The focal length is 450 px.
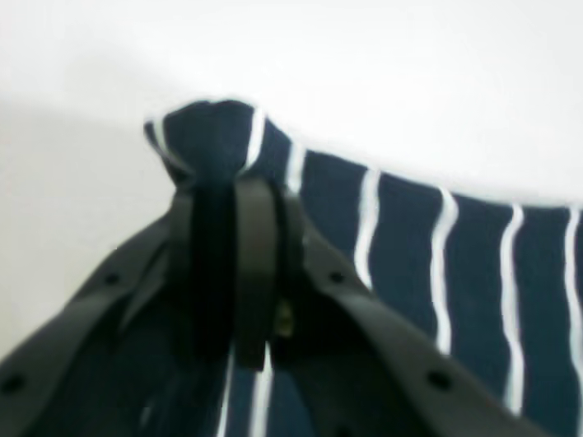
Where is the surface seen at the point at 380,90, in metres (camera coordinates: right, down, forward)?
(0.037, -0.054, 0.199)

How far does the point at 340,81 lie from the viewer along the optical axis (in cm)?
19.7

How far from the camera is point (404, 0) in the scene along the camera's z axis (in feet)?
0.692

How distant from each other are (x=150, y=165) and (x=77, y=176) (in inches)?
1.14

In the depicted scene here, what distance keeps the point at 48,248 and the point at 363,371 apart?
0.138 meters

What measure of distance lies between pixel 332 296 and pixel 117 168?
124 millimetres

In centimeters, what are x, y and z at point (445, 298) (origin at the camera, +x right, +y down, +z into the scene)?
(5.6, 2.9, 17.2)

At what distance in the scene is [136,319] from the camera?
0.253ft

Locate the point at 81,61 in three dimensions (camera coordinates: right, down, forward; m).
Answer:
(-0.088, -0.066, 0.178)

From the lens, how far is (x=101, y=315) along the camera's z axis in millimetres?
71

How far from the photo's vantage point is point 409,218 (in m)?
0.176

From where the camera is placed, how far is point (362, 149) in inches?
7.55

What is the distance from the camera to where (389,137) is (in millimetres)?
195

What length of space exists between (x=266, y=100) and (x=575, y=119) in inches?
5.22

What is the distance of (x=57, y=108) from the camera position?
0.173m

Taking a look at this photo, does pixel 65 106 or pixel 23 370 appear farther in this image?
pixel 65 106

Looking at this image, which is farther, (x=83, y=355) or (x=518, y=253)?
(x=518, y=253)

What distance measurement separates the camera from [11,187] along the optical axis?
0.536ft

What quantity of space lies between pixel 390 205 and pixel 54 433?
0.474ft

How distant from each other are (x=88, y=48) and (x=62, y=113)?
0.030 m

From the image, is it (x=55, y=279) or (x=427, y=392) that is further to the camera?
(x=55, y=279)
